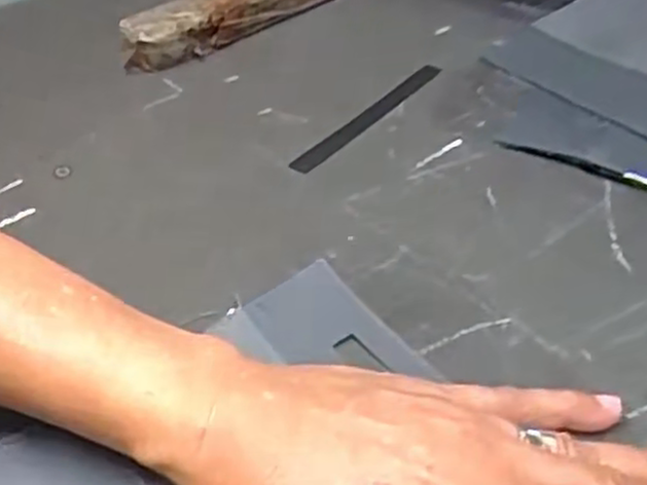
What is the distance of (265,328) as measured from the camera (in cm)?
33.8

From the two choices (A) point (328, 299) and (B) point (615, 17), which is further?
(B) point (615, 17)

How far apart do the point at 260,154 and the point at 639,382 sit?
228mm

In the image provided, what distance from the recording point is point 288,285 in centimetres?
34.8

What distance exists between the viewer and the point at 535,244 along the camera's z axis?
391mm

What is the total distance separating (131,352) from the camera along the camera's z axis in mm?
255

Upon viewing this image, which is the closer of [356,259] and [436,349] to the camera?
[436,349]

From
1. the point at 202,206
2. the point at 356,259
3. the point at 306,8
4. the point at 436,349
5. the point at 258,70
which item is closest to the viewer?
the point at 436,349

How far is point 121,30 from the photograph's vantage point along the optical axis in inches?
20.62

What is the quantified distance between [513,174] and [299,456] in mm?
246

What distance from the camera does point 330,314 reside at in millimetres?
340

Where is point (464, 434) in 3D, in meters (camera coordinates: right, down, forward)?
(0.045, 0.062, 0.260)

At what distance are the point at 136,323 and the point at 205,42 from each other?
31.9 cm

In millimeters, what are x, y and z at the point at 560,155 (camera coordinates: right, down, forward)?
(127, -48, 442)

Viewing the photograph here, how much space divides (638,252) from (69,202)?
0.987 ft

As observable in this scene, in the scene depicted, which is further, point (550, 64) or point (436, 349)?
point (550, 64)

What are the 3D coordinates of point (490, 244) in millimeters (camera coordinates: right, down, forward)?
(80, 0, 389)

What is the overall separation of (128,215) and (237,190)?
6.5 cm

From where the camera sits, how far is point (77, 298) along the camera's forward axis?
26.2cm

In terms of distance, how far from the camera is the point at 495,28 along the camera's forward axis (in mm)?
562

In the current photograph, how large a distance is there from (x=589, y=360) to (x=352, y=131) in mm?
200

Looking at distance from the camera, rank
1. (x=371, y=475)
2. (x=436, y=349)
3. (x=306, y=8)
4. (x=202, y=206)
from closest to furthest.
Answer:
1. (x=371, y=475)
2. (x=436, y=349)
3. (x=202, y=206)
4. (x=306, y=8)

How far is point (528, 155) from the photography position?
1.462 feet
